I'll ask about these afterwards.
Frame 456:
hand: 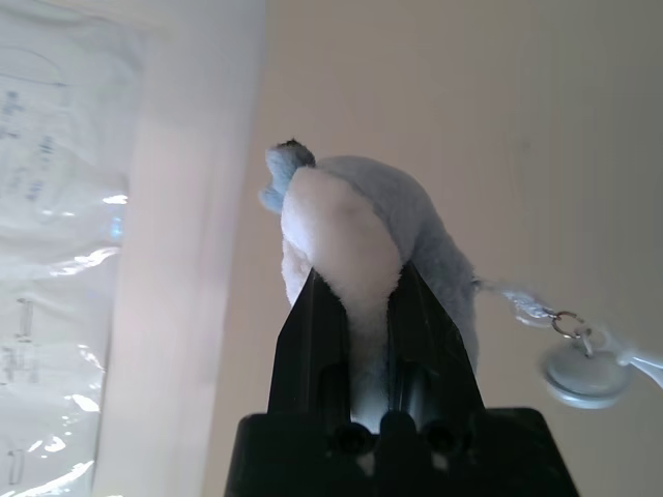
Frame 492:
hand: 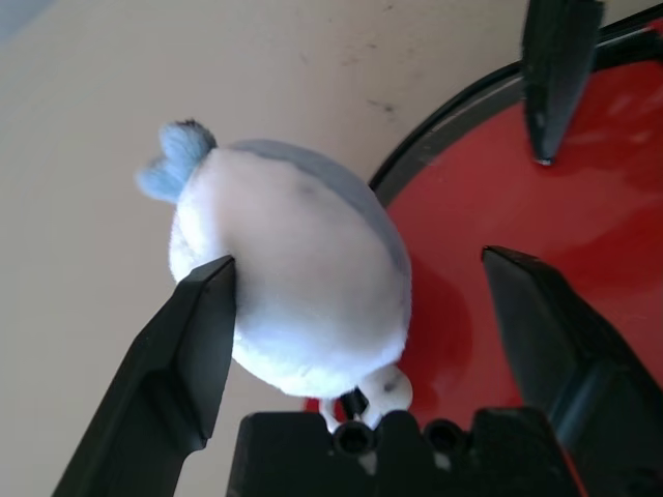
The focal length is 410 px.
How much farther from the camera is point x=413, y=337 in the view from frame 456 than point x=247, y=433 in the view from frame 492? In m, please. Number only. 0.029
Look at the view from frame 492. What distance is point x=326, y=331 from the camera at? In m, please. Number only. 0.129
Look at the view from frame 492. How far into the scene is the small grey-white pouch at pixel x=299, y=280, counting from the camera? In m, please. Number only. 0.127
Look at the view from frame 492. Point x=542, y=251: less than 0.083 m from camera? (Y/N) N
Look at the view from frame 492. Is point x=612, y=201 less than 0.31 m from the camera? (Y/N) Y
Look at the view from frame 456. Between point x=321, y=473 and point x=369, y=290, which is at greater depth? point x=369, y=290
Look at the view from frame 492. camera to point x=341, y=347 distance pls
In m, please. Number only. 0.129
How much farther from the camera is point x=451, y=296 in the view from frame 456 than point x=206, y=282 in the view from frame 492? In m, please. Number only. 0.027
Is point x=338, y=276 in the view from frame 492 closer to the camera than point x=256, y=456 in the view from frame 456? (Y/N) N
